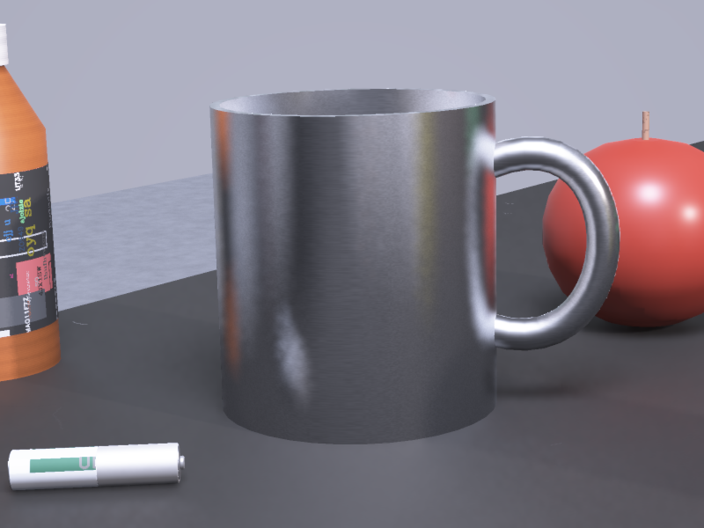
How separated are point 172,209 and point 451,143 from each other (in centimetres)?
545.8

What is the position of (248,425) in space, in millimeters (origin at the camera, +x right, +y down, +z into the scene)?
(-30, 47, 426)

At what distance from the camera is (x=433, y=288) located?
408mm

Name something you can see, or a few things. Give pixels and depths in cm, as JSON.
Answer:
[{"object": "battery", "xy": [95, 466], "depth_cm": 37.8}]

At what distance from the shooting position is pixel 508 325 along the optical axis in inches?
17.23

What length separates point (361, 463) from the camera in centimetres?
39.6

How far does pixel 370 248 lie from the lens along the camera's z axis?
15.75 inches

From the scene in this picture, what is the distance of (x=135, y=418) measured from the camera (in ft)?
1.444

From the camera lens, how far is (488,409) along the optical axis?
1.429ft

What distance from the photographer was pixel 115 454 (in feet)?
1.245

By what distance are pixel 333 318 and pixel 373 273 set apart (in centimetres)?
1.7

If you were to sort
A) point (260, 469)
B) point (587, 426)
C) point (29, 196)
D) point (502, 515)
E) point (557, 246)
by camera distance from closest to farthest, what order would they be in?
point (502, 515) → point (260, 469) → point (587, 426) → point (29, 196) → point (557, 246)

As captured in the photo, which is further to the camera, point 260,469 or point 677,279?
point 677,279

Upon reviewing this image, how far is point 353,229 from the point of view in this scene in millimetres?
399

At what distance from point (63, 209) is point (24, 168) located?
5521 mm

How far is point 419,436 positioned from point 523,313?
153 millimetres

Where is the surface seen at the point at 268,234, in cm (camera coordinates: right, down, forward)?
(-2.3, -0.8, 40.7)

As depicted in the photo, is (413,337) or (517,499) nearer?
(517,499)
